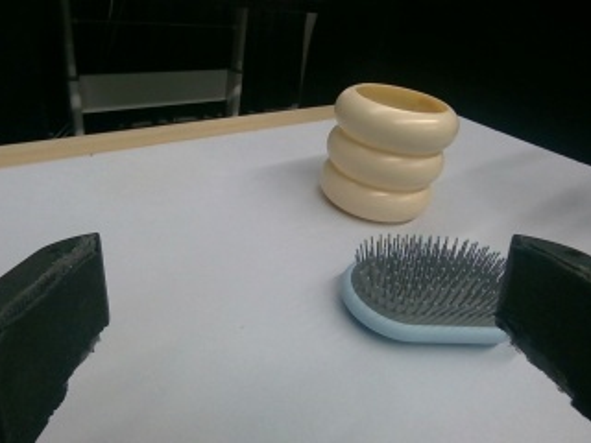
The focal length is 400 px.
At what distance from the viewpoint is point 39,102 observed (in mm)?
1220

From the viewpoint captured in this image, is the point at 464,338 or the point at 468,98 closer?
the point at 464,338

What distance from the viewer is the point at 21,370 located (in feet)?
0.18

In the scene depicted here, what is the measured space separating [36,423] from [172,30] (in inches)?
73.03

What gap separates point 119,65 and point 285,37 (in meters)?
0.98

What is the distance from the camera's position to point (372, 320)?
240mm

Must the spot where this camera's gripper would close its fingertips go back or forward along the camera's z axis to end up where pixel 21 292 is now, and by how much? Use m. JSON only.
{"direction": "back", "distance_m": 0.056}

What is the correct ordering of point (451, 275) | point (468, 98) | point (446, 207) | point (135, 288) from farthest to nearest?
point (468, 98)
point (446, 207)
point (451, 275)
point (135, 288)

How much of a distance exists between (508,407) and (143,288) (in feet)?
0.72

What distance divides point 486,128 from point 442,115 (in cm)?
38.8

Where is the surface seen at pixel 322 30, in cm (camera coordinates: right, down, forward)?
(10.4, -76.8, 161.8)

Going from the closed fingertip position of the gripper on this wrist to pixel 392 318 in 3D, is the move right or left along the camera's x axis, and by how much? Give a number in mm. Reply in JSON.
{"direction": "right", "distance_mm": 55}

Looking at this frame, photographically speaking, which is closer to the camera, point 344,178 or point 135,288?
point 135,288

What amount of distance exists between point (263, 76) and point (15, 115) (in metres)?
1.39

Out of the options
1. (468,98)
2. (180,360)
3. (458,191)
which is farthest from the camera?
(468,98)

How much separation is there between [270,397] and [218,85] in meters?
1.86

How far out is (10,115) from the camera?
1211 mm

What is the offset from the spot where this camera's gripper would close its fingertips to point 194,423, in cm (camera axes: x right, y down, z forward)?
(-4.7, 8.5, 6.7)

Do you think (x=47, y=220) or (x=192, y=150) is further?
(x=192, y=150)

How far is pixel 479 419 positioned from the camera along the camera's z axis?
0.702 ft

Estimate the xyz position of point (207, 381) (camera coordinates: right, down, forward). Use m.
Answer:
(-0.045, 0.081, 0.200)

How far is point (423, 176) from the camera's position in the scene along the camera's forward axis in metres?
0.34

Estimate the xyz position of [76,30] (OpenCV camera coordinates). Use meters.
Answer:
(-0.818, -0.715, 1.431)

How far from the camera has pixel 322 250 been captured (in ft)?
1.02

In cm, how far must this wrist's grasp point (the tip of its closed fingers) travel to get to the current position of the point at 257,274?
16.5

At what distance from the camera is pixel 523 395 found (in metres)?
0.23

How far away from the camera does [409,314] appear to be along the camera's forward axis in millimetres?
237
